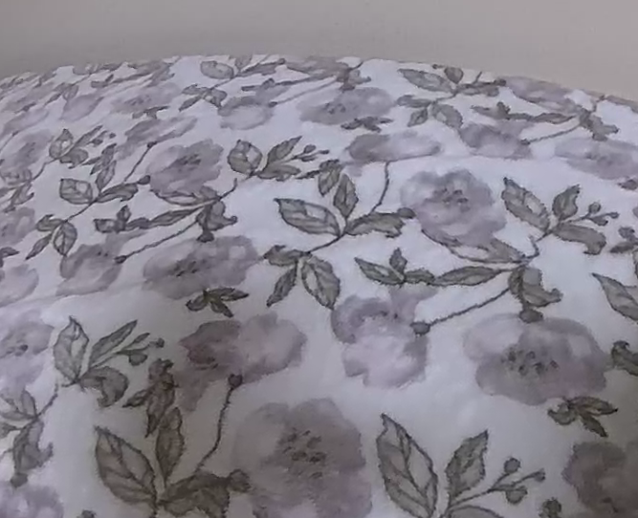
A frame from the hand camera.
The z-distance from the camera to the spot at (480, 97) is 47.3 centimetres.
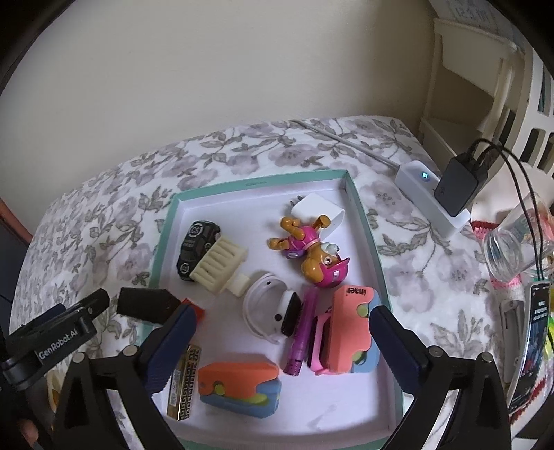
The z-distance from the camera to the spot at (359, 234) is 22.2 centimetres.
